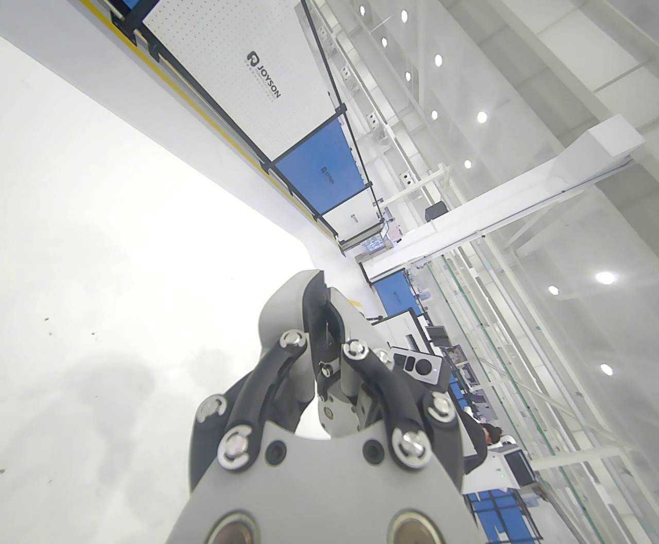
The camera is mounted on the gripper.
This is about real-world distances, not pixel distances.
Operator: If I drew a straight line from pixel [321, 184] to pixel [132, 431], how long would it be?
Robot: 2.77 metres
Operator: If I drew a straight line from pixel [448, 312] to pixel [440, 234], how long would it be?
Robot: 2.46 metres
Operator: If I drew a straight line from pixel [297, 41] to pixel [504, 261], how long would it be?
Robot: 4.57 metres
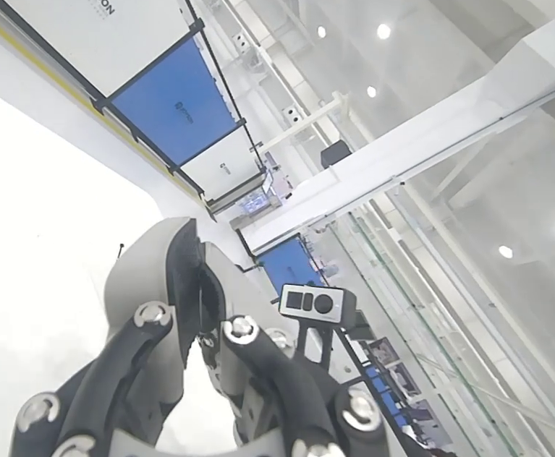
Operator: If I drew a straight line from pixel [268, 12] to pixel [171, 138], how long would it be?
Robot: 4.02 metres
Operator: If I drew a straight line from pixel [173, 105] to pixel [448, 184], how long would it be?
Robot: 3.67 metres
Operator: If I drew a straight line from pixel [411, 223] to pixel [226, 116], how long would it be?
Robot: 3.37 metres
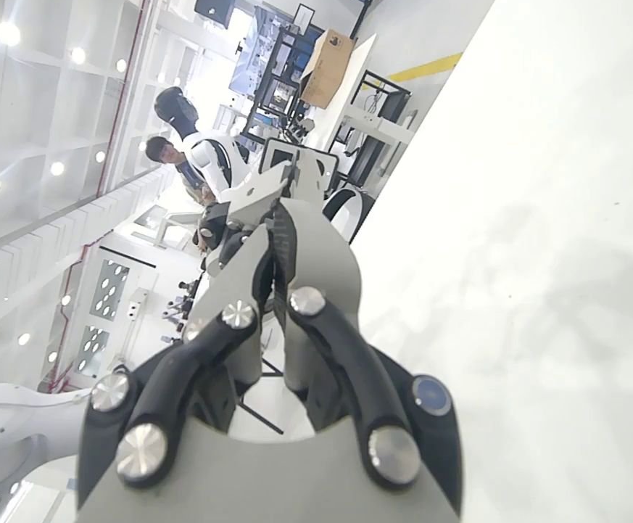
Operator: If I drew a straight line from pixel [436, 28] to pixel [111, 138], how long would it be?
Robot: 4.89 metres
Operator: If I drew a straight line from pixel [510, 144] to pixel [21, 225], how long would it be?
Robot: 5.46 metres
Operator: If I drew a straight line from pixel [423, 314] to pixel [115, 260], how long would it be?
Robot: 5.72 metres
